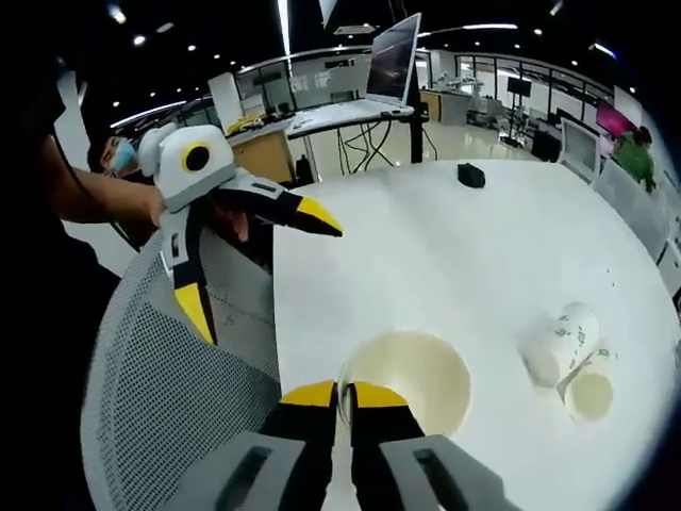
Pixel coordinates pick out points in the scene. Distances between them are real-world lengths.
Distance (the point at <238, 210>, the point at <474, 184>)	18.0 inches
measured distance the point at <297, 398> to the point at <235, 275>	8.6 inches
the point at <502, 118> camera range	115.8 inches
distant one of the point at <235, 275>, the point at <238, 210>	the point at <235, 275>
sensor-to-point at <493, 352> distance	7.6 inches
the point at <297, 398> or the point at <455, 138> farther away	the point at <455, 138>
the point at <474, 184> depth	15.7 inches
